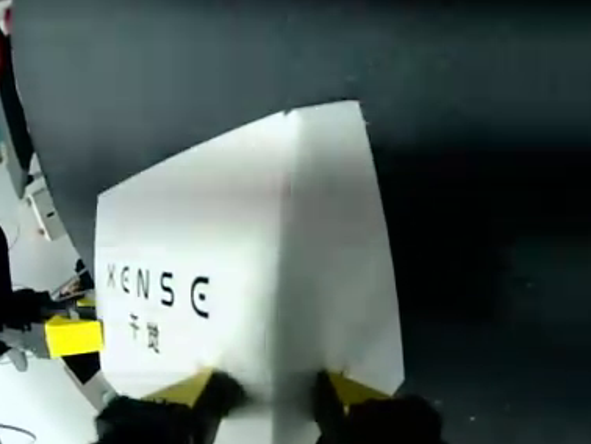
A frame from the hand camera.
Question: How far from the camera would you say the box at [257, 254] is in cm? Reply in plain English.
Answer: That's 9 cm.

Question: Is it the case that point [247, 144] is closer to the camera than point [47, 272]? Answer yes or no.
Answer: yes

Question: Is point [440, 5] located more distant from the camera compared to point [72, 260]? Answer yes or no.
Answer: no

